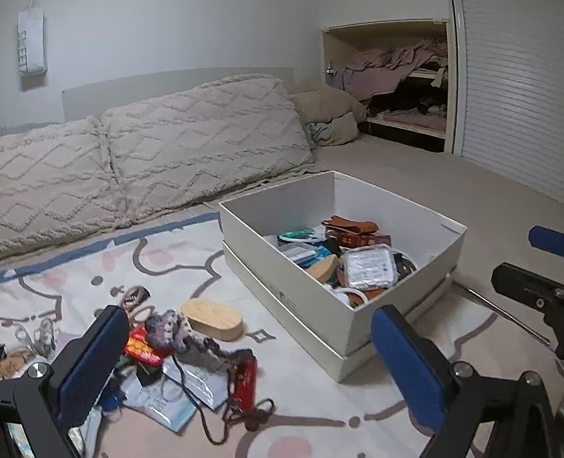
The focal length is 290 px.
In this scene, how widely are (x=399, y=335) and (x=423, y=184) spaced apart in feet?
2.915

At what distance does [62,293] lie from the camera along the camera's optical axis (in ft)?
1.316

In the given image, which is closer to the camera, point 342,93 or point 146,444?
point 146,444

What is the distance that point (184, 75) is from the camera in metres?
1.113

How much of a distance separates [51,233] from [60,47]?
84.4cm

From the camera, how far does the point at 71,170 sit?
2.008 ft

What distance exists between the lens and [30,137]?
55.7 cm

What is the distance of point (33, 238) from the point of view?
516mm

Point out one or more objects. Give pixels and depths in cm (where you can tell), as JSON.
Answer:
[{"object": "white cardboard box", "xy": [293, 293], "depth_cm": 33.3}, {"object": "wooden oval block", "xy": [212, 318], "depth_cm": 36.1}, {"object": "slatted door", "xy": [525, 90]}]

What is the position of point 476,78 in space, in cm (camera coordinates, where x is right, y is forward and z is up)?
(80.5, 86.2, 59.2)

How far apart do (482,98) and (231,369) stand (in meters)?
1.245

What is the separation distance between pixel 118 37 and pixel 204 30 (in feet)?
1.298

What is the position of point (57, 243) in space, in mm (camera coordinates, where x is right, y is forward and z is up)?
(-555, 569, -38)

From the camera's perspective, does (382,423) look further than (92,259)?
No

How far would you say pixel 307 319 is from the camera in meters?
0.321

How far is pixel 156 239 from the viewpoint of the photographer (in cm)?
52.2

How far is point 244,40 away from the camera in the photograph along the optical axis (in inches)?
47.44
